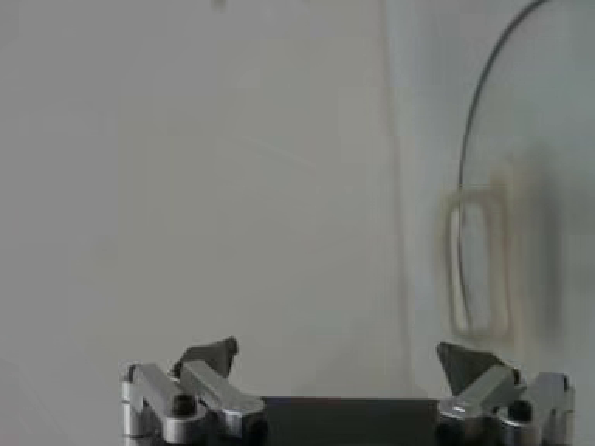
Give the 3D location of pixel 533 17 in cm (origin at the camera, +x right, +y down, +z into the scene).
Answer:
(13.6, -11.8, 28.6)

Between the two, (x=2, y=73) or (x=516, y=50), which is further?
(x=2, y=73)

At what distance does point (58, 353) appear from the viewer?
2.175 ft

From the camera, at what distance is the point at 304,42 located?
648 mm

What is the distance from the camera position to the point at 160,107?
0.65 meters

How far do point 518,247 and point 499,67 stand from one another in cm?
12.1

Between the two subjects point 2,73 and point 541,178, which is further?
point 2,73

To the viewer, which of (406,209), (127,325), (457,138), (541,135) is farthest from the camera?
(127,325)

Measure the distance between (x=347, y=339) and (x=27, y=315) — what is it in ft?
1.35

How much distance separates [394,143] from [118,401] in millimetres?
487

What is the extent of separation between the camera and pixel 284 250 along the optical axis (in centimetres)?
65.9

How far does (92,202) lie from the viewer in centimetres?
65.3

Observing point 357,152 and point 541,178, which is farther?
point 357,152

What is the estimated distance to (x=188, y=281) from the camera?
0.66 metres

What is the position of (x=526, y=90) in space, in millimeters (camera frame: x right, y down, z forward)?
(139, -81, 304)

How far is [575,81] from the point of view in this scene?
25.5cm

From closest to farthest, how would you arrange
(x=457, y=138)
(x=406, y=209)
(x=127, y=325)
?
(x=457, y=138)
(x=406, y=209)
(x=127, y=325)

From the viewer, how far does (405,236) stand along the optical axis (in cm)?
63.2

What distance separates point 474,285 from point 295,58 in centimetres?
37.9

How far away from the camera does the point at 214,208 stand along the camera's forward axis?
2.152ft

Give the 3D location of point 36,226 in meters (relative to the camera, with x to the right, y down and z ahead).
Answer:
(-0.329, 0.005, 0.654)

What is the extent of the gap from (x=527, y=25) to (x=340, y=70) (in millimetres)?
375

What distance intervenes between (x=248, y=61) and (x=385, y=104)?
18.2cm
